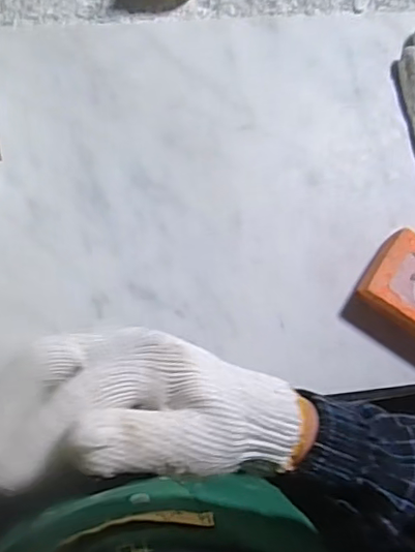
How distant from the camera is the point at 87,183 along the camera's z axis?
0.473m

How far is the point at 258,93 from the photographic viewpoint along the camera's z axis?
51.1cm

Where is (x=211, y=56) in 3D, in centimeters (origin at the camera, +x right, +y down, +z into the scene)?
(0.2, -16.6, 51.2)

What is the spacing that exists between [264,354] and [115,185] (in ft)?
0.566

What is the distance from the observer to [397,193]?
51.3 cm

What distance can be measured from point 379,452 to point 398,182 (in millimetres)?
279

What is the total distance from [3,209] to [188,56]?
18.9 centimetres

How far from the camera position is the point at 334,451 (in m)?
0.291

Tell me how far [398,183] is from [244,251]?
142mm

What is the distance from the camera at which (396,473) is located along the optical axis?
292 mm

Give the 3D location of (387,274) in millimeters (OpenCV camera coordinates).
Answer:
(135, 3, 465)

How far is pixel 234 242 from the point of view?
0.480m

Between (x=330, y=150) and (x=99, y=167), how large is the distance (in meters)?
0.184

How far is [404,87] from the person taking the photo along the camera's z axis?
526 millimetres

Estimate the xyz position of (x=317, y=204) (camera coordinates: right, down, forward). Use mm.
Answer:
(86, -52, 498)

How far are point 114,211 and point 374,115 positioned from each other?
0.742 feet

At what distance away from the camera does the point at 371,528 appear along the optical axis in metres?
0.291

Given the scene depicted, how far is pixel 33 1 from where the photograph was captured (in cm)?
50.9
